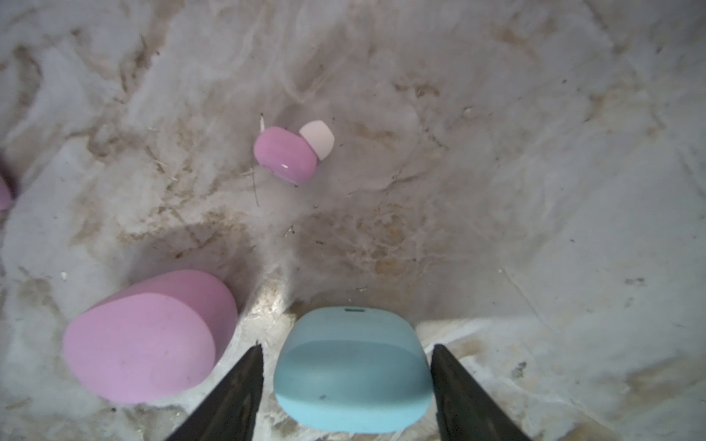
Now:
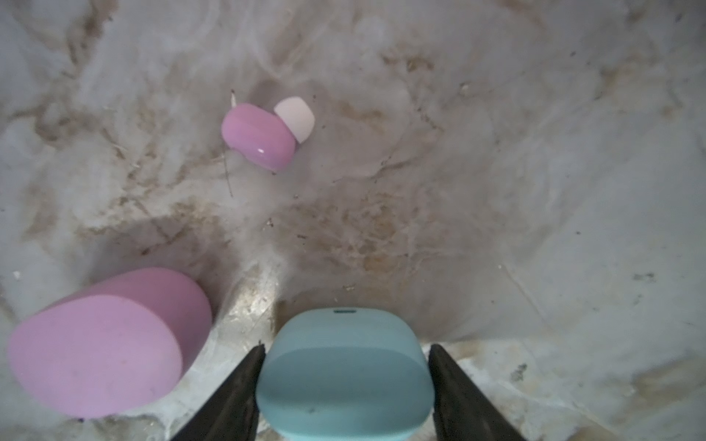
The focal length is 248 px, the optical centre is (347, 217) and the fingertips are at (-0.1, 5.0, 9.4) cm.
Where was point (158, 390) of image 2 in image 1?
[192, 380]
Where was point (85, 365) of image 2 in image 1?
[131, 355]
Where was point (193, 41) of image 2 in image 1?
[229, 71]
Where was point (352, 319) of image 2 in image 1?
[361, 318]
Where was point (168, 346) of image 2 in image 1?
[204, 340]
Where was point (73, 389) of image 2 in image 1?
[119, 378]
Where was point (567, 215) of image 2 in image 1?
[562, 224]
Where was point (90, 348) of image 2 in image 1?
[136, 341]
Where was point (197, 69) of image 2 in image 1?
[231, 95]
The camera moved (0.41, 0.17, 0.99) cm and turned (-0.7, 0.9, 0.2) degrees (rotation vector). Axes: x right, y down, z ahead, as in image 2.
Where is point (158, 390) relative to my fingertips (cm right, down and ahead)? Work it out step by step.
Same point in image 1: (192, 380)
Lens distortion: small
With the camera's turn undone = (192, 380) rotated by (0.7, -0.9, -0.2) degrees = (188, 378)
Disparity in x = 188 - 158 = 30 px
Pixels from centre = 188 - 347 = -159 px
Depth = (focal length * move right - pixels from centre * move ahead) / disparity = (248 * 0.41 - (-159) * 0.99) / 30 = (101.68 - (-157.41)) / 30 = 259.09 / 30 = 8.6 cm
Right of the camera: about -6.6 cm
Down from the camera: about 5.6 cm
Offset = (right, down, depth) - fingertips = (-6.6, 5.6, 8.6) - (-0.1, 5.0, 9.4) = (-6.5, 0.6, -0.8) cm
Would closing now pinch that exact spot? no
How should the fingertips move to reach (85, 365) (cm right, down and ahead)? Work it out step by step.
Same point in image 1: (131, 355)
Lens distortion: small
With the camera's turn undone = (131, 355) rotated by (0.7, -0.9, -0.2) degrees = (126, 354)
Disparity in x = 126 - 85 = 41 px
Pixels from centre = 126 - 347 = -221 px
Depth = (focal length * move right - pixels from centre * move ahead) / disparity = (248 * 0.41 - (-221) * 0.99) / 41 = (101.68 - (-218.79)) / 41 = 320.47 / 41 = 7.8 cm
Right of the camera: about -8.3 cm
Down from the camera: about 4.4 cm
Offset = (right, down, depth) - fingertips = (-8.3, 4.4, 7.8) - (-0.1, 5.0, 9.4) = (-8.2, -0.6, -1.6) cm
Would closing now pinch that exact spot? no
